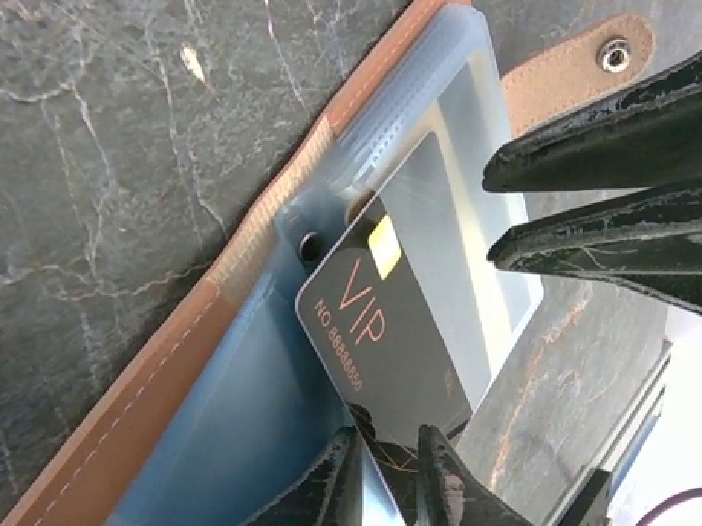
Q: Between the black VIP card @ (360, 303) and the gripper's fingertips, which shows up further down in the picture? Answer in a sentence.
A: In the picture, the gripper's fingertips appear further down.
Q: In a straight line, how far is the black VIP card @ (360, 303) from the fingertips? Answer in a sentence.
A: The distance separating the black VIP card @ (360, 303) from the fingertips is 35 millimeters.
